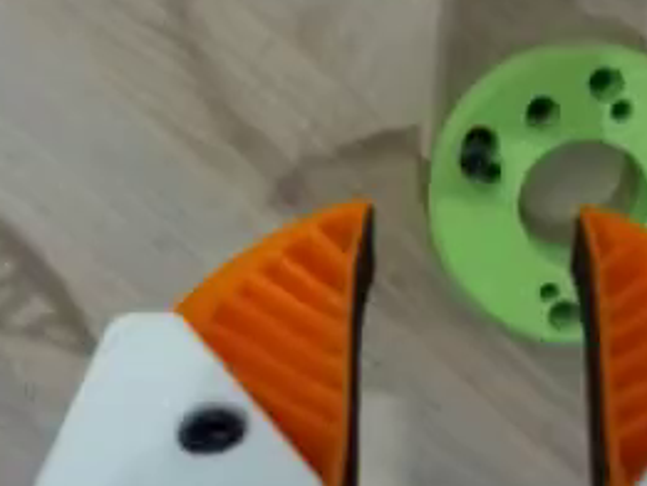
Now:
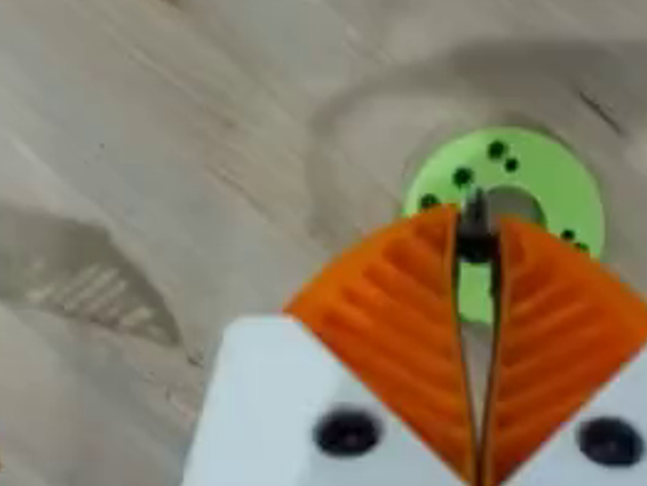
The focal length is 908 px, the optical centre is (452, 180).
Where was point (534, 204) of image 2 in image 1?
[631, 176]
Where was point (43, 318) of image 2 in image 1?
out of view
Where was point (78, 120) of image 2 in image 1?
out of view
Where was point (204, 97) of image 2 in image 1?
out of view
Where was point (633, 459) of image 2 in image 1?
on the gripper
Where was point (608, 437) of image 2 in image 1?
on the gripper
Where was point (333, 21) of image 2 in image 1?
out of view
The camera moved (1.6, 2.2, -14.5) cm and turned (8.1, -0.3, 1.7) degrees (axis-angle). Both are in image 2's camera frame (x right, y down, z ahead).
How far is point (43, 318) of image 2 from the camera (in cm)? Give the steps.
Same point in image 1: out of view, so can't triangulate
Estimated depth: about 42.5 cm
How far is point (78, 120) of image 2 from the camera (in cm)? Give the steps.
Same point in image 1: out of view, so can't triangulate
Estimated depth: about 41.4 cm
